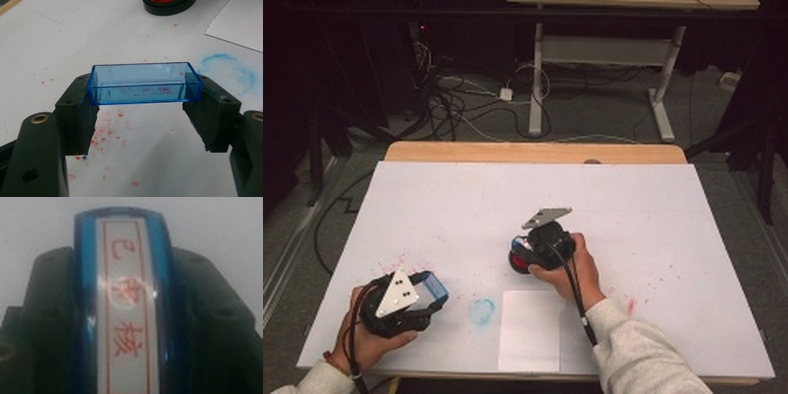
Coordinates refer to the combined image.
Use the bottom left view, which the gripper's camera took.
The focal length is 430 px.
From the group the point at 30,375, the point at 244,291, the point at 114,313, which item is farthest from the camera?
the point at 244,291

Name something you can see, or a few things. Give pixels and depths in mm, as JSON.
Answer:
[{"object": "blue stamp", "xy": [124, 323], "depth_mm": 88}]

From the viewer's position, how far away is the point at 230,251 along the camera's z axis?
16.7 cm

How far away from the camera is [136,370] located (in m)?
0.085

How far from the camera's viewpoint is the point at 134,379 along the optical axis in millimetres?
85

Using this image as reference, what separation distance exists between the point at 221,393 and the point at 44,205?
0.113 meters

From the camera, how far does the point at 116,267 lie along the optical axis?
9.2 cm

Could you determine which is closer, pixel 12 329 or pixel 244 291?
pixel 12 329

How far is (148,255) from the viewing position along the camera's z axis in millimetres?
94

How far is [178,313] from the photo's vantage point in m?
0.090

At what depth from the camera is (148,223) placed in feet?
0.321

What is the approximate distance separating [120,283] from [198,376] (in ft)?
0.079

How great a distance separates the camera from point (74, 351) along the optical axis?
0.083 m

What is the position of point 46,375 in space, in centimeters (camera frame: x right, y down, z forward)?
(-1.6, 1.4, 7.9)

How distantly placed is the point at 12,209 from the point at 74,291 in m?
0.091

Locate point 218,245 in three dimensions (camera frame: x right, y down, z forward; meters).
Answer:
(0.032, -0.019, 0.167)

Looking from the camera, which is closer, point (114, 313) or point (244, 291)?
point (114, 313)

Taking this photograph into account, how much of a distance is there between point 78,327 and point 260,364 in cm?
3.4
